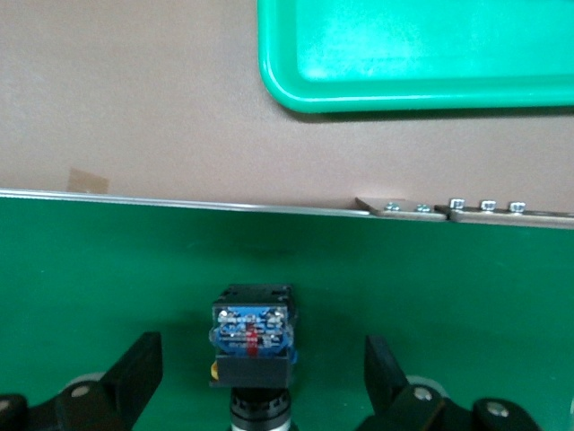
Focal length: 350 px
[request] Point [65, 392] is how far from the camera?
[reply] about 4.1 inches
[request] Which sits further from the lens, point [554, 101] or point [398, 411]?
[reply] point [554, 101]
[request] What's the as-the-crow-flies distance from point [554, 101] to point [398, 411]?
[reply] about 7.6 inches
